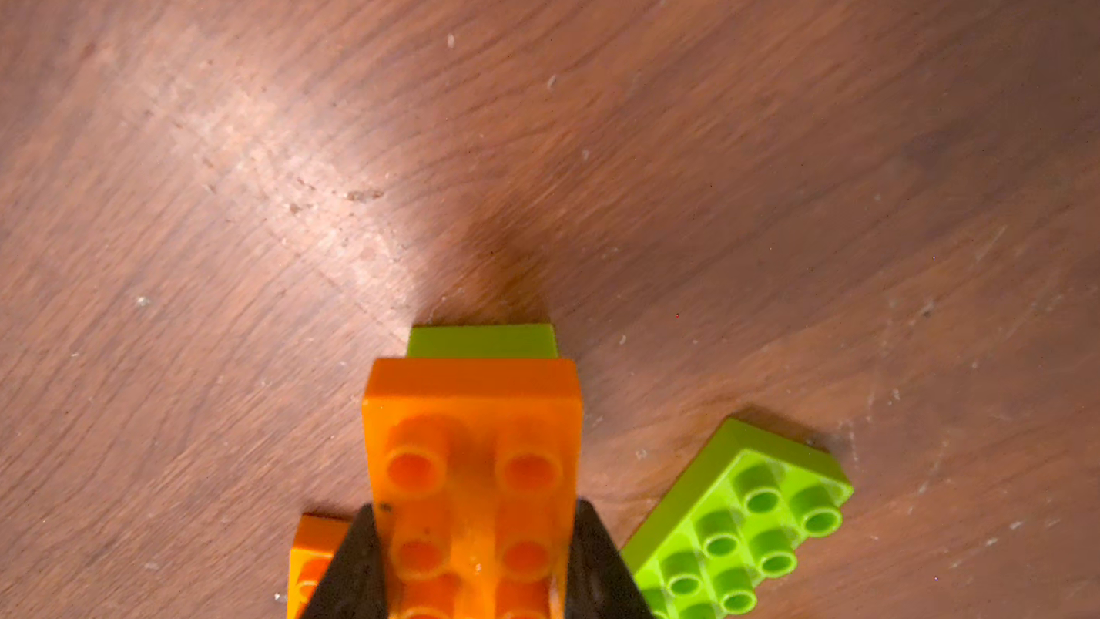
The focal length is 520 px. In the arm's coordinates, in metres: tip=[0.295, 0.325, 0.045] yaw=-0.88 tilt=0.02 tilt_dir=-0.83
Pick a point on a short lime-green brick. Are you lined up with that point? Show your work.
Short lime-green brick: at (480, 341)
Where the gripper would land: (487, 536)
Error right in the picture ≈ -0.001 m
Error up in the picture ≈ 0.020 m
Picture right, in the arm's axes = (cos(yaw), sin(yaw)) = (cos(-0.88), sin(-0.88)) = (0.637, -0.771)
Picture up, in the arm's axes = (-sin(yaw), cos(yaw)) = (0.771, 0.637)
Move = error right × picture right + error up × picture up = -0.001 × (0.637, -0.771) + 0.020 × (0.771, 0.637) = (0.015, 0.014) m
New position = tip + move = (0.295, 0.325) + (0.015, 0.014) = (0.310, 0.339) m
Length of the move = √(0.015² + 0.014²) = 0.021 m
Lined up (within 0.02 m)? 0.021 ≥ 0.02, so no
